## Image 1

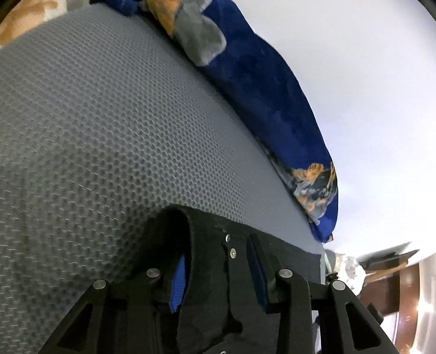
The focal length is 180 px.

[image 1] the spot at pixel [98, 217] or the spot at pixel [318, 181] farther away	The spot at pixel [318, 181]
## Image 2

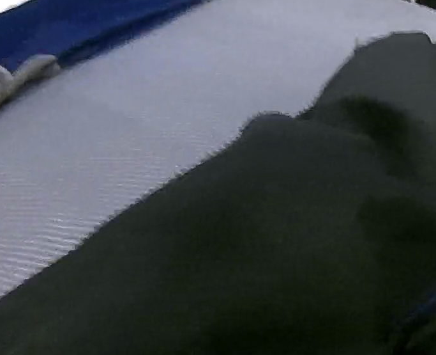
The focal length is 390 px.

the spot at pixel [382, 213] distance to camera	0.194 metres
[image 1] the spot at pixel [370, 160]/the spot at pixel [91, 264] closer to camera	The spot at pixel [91, 264]
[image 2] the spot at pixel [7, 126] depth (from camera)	0.411 metres
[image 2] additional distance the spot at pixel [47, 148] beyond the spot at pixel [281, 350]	0.201 metres
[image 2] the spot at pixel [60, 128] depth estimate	0.370 metres
